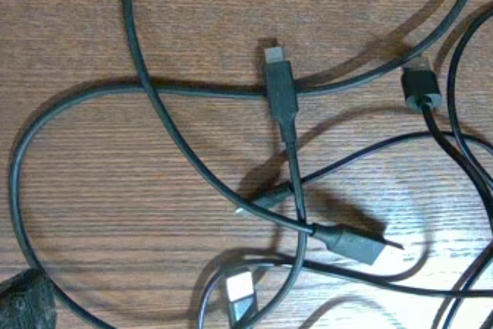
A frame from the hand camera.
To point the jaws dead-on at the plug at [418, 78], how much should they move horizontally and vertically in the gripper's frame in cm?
right by 5.6 / up by 0.3
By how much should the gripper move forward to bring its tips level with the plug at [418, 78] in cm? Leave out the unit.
12.4
